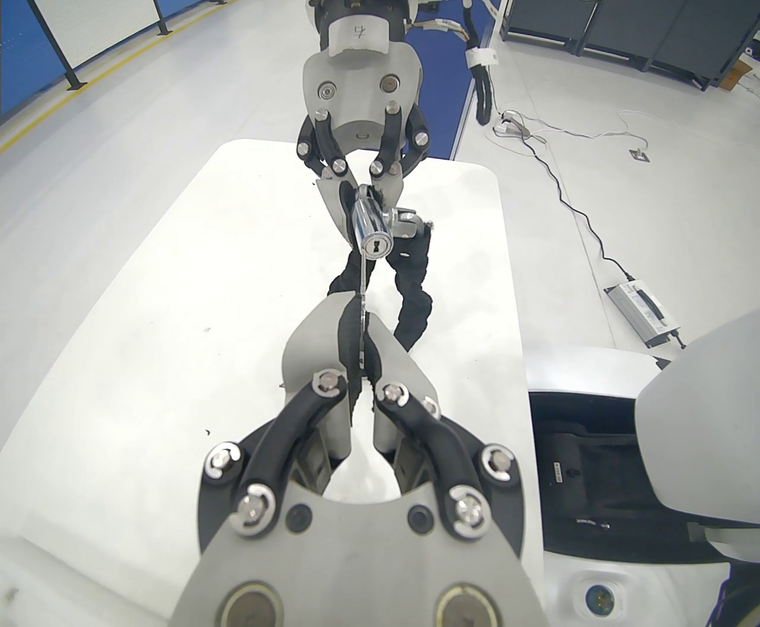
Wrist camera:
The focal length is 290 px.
- length (the power adapter): 27 centimetres
- the power adapter camera depth: 103 centimetres
- the power adapter real width: 14 centimetres
- estimated depth of the chrome cylinder: 15 centimetres
